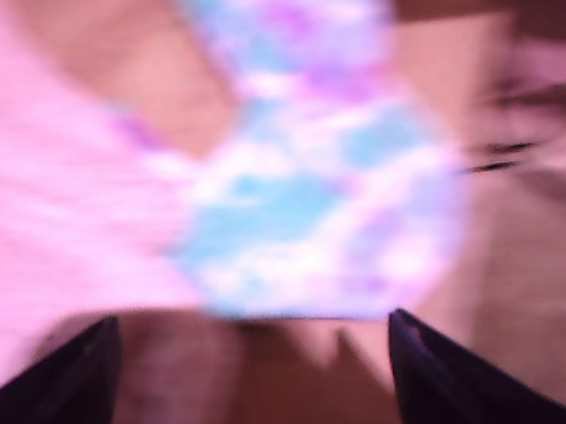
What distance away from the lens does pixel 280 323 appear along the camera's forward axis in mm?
197

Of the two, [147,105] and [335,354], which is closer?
[335,354]

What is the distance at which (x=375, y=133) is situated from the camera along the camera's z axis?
0.21m

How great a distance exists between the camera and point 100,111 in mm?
217

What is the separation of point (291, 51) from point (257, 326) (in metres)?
0.10

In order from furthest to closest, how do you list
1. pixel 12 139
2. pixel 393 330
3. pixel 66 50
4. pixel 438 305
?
pixel 66 50 > pixel 12 139 > pixel 438 305 > pixel 393 330

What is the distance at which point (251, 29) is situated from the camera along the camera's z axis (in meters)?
0.24

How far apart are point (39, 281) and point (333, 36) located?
4.97 inches

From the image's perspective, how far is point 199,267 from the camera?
189 mm

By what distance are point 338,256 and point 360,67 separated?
0.07m

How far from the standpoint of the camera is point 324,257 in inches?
7.43

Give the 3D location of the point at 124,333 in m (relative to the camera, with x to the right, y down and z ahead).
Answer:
(-0.047, 0.036, 0.198)

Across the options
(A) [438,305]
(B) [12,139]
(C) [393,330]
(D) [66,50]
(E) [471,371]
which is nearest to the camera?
(E) [471,371]

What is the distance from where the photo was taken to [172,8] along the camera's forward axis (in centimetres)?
26.0

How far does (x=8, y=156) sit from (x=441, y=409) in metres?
0.16

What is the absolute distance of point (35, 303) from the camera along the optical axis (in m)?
0.19

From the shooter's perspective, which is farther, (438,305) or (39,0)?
(39,0)

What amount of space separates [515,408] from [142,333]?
4.87 inches

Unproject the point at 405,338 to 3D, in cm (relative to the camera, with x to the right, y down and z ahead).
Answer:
(2.2, 2.2, 12.3)

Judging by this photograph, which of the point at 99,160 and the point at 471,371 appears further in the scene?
the point at 99,160

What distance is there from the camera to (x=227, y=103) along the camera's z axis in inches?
9.02

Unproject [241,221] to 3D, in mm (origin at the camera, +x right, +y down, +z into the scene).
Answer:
(-12, 3, 197)

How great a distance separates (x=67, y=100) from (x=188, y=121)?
0.04 m
